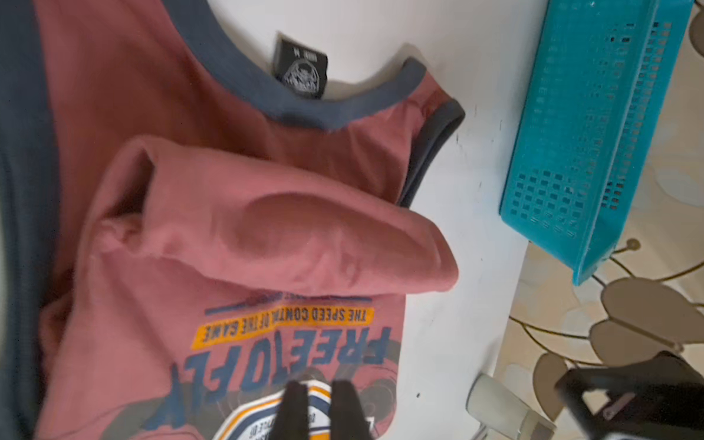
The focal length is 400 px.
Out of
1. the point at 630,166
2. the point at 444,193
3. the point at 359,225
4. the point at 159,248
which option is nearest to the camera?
the point at 159,248

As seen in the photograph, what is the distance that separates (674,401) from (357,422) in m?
0.234

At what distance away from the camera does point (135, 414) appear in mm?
161

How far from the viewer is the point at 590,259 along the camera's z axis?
51.7cm

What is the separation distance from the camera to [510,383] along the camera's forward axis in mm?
785

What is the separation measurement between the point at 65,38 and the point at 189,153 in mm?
56

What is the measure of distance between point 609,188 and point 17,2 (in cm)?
69.8

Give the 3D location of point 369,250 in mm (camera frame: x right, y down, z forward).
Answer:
(9, 14, 218)

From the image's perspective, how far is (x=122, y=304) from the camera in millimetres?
141

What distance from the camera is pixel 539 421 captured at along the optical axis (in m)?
0.608

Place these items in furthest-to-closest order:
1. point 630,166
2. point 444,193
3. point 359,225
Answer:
point 630,166 > point 444,193 > point 359,225

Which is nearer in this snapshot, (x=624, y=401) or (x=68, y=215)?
(x=68, y=215)

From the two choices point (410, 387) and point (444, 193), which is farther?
point (410, 387)

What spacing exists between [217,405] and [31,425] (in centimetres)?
7.5

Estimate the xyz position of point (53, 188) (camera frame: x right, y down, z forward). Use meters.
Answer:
(-0.110, -0.011, 0.136)

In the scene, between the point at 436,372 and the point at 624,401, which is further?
the point at 436,372

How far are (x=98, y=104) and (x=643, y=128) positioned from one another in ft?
2.219

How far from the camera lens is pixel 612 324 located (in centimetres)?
66.9

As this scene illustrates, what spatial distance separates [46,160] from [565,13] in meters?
0.493

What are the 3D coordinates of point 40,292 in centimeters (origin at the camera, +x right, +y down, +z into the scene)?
(-11.8, 2.5, 14.2)

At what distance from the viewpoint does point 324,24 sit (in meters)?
0.218

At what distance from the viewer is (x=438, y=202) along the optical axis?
0.393 metres

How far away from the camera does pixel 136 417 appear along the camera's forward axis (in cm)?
16.1
